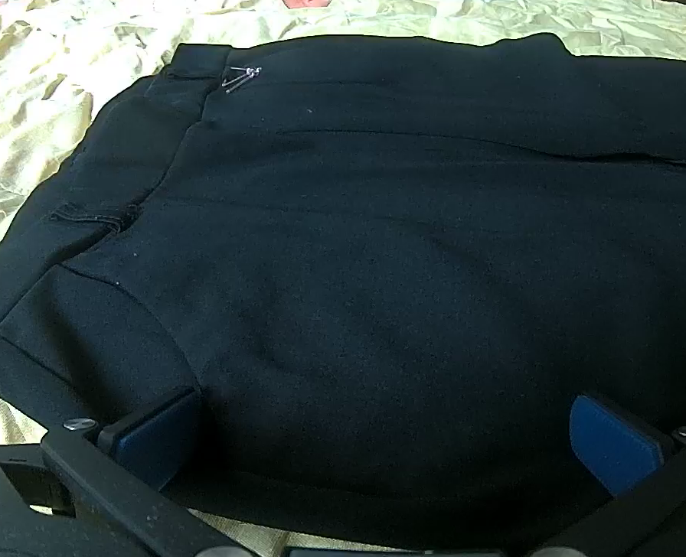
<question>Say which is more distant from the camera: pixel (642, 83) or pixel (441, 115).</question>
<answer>pixel (642, 83)</answer>
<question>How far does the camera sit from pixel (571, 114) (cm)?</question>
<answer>27.2</answer>
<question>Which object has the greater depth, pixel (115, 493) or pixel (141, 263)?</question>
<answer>pixel (141, 263)</answer>
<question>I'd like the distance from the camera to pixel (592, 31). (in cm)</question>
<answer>44.5</answer>
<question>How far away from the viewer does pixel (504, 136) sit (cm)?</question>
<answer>26.4</answer>
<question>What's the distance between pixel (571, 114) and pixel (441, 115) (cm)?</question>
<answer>6.9</answer>
